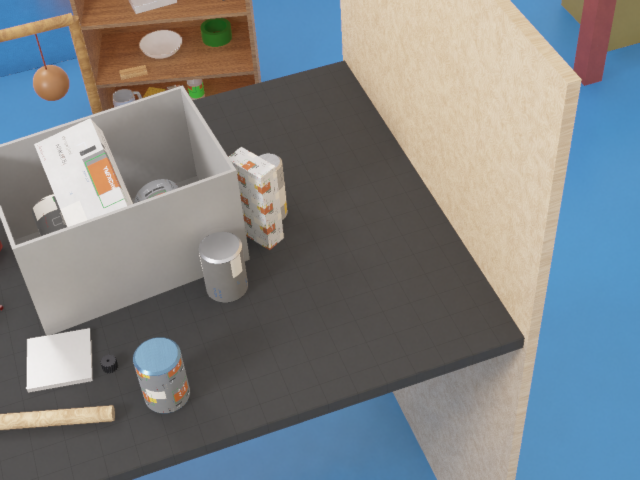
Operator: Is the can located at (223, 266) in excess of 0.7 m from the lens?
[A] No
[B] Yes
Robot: [B]
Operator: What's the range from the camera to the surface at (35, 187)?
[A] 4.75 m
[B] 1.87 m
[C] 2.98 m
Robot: [B]
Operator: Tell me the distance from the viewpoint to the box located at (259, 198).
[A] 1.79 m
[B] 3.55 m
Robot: [A]
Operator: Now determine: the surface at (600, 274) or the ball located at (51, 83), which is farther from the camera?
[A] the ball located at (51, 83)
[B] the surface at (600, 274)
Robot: [B]
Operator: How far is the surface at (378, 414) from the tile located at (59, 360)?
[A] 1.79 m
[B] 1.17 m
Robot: [B]
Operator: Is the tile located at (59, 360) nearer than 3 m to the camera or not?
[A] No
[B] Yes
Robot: [B]
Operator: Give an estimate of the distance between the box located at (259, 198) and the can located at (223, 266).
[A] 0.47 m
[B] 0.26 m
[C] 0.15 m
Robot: [C]
